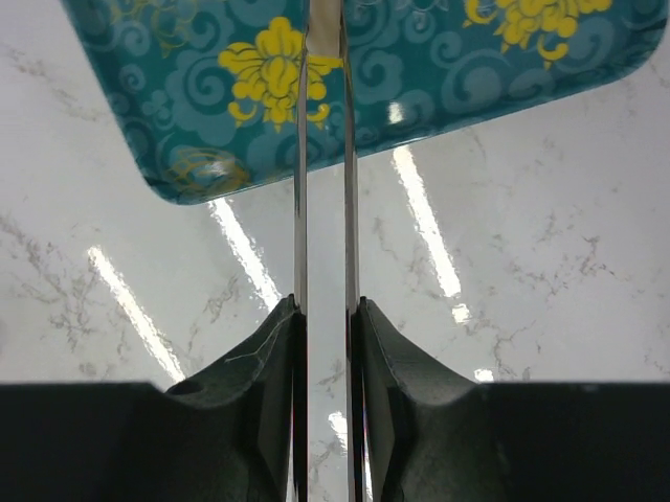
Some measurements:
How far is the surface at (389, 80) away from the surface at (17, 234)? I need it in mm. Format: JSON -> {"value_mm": 249}
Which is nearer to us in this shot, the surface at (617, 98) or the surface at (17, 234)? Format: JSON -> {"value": "surface at (617, 98)"}
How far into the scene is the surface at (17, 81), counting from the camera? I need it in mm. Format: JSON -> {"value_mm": 224}
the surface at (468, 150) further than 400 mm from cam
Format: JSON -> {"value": false}
